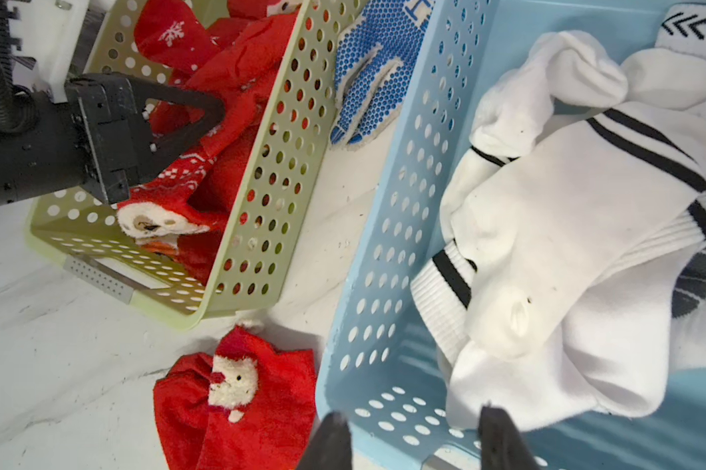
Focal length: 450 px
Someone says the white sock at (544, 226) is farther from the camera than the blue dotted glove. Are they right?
no
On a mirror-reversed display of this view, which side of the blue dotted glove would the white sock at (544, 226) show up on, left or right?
left
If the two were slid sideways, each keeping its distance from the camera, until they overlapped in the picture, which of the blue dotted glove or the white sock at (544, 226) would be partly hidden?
the blue dotted glove
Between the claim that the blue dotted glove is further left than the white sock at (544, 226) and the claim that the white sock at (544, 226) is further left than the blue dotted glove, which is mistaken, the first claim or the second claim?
the second claim
